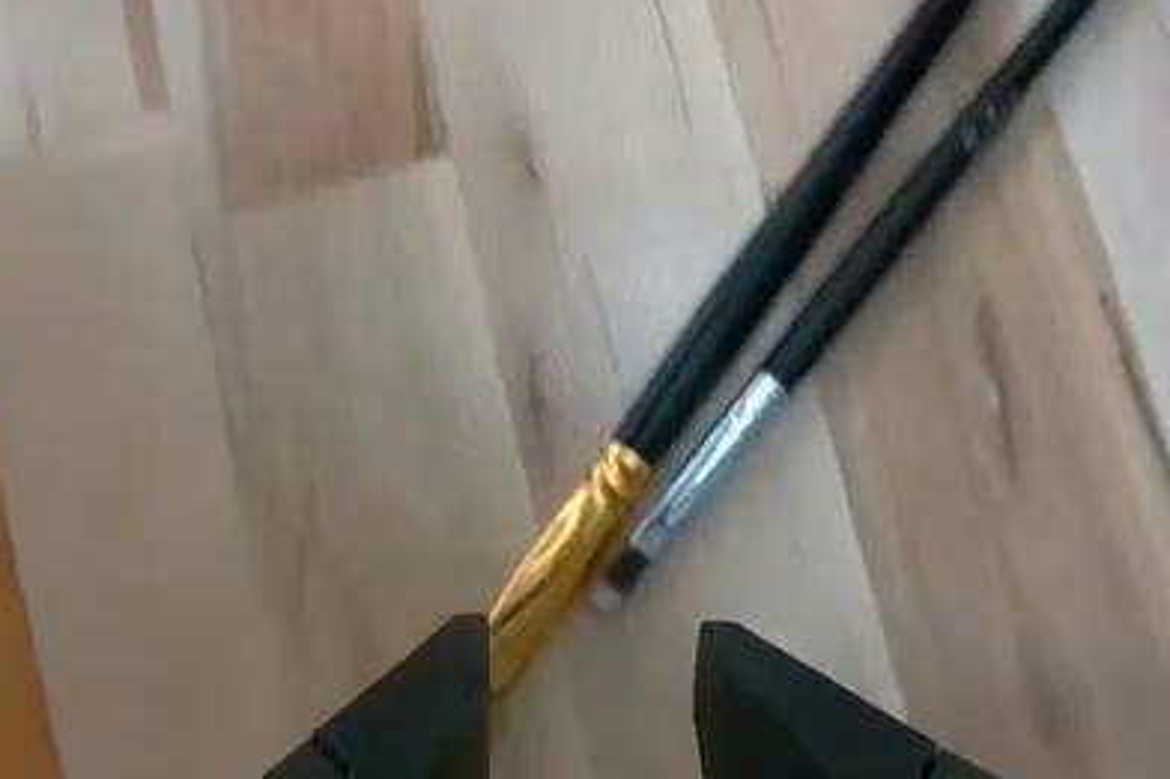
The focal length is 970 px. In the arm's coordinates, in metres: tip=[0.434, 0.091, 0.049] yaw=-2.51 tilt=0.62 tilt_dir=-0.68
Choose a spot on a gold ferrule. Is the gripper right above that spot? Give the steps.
Gold ferrule: pixel (565, 562)
Where the gripper would land: (617, 698)
Offset right in the image ≈ -0.007 m
Offset up in the image ≈ 0.019 m
Image right, in the arm's axes = (cos(yaw), sin(yaw)) = (cos(-2.51), sin(-2.51)) = (-0.807, -0.590)
Image up, in the arm's axes = (-sin(yaw), cos(yaw)) = (0.590, -0.807)
Move = offset right × image right + offset up × image up = -0.007 × (-0.807, -0.590) + 0.019 × (0.590, -0.807) = (0.017, -0.011) m
New position = tip + move = (0.434, 0.091) + (0.017, -0.011) = (0.451, 0.080) m
Length of the move = √(0.017² + (-0.011)²) = 0.02025 m
Lined up (within 0.02 m)? 0.02025 ≥ 0.02, so no
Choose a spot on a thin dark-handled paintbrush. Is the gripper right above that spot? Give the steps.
Thin dark-handled paintbrush: pixel (849, 285)
Where the gripper would land: (617, 698)
Offset right in the image ≈ 0.035 m
Offset up in the image ≈ 0.058 m
Image right, in the arm's axes = (cos(yaw), sin(yaw)) = (cos(-2.51), sin(-2.51)) = (-0.807, -0.590)
Image up, in the arm's axes = (-sin(yaw), cos(yaw)) = (0.590, -0.807)
Move = offset right × image right + offset up × image up = 0.035 × (-0.807, -0.590) + 0.058 × (0.590, -0.807) = (0.006, -0.067) m
New position = tip + move = (0.434, 0.091) + (0.006, -0.067) = (0.440, 0.024) m
Length of the move = √(0.006² + (-0.067)²) = 0.067 m
Lined up (within 0.02 m)? 0.067 ≥ 0.02, so no
